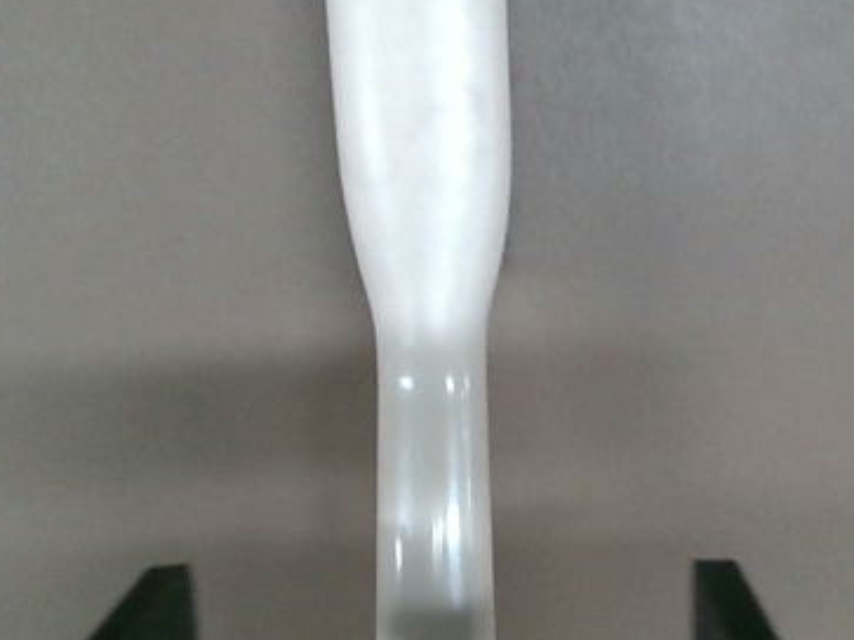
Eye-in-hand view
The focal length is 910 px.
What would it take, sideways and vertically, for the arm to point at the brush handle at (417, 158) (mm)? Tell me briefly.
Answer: It needs 7 millimetres left and 76 millimetres up.
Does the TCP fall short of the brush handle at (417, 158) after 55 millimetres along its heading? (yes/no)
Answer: No
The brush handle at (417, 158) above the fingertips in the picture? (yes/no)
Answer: Yes.
